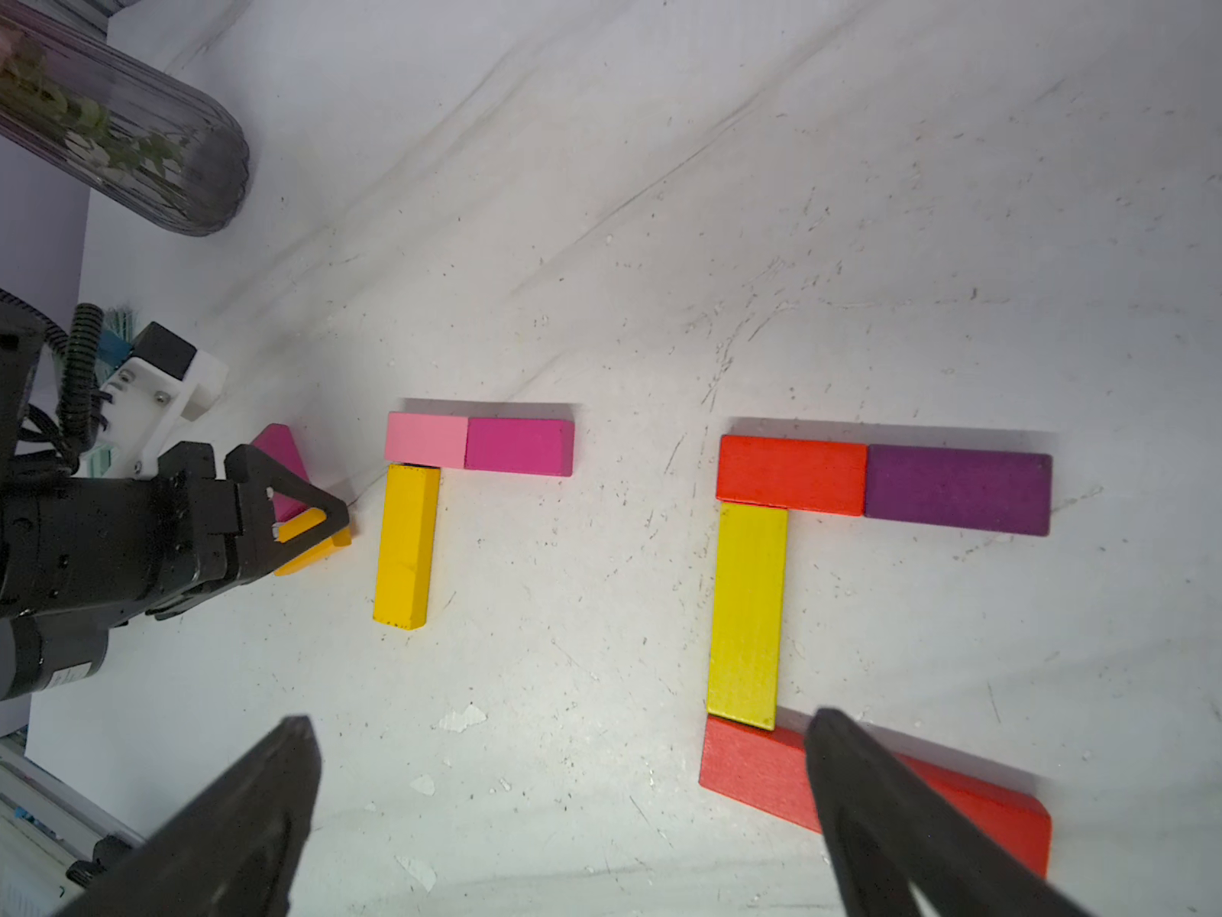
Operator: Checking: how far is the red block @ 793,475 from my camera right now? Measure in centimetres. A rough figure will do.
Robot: 23 cm
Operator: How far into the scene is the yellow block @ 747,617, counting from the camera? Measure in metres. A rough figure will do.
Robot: 0.23 m
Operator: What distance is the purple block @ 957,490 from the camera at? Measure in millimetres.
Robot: 202 mm
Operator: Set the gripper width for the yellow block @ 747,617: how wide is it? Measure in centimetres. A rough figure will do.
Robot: 3 cm
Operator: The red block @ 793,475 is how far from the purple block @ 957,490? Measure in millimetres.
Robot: 59 mm
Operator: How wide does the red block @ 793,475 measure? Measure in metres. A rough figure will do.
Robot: 0.03 m
